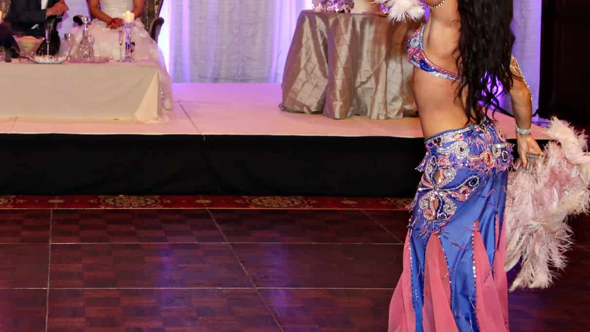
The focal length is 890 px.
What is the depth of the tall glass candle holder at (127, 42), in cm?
557.0
